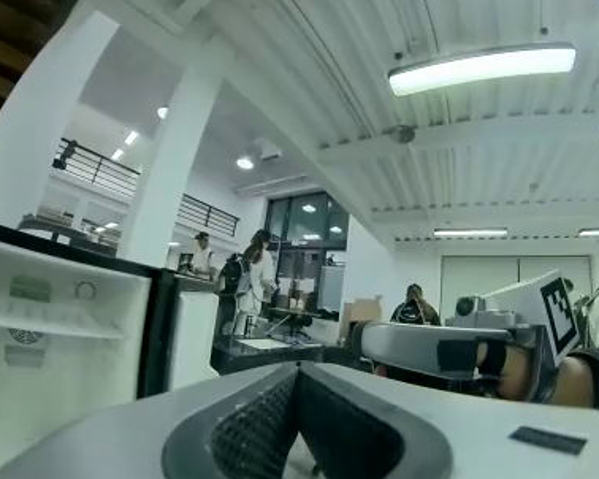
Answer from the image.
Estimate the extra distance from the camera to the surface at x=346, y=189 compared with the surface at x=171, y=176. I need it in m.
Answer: 2.02m
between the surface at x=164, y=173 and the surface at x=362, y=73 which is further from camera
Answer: the surface at x=362, y=73
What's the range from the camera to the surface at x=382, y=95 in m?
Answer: 1.84m
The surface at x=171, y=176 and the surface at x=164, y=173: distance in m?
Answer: 0.05m
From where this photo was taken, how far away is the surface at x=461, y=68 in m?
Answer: 1.11m
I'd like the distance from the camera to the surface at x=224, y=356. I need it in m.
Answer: 1.24m
